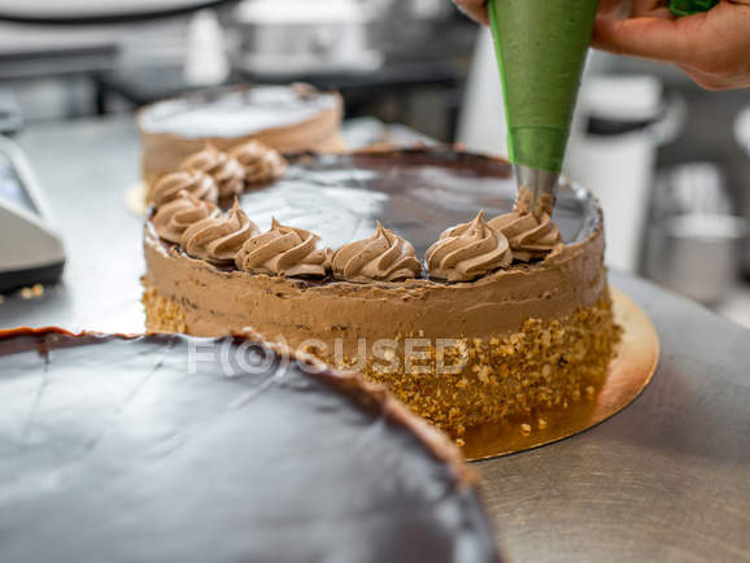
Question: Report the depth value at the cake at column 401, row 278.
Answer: About 25.0 inches

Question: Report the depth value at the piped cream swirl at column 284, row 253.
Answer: About 25.1 inches

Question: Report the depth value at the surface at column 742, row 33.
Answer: About 26.4 inches

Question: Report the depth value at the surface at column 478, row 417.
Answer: About 26.1 inches

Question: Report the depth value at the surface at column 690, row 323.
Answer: About 31.6 inches

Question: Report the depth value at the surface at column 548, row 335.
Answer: About 26.2 inches

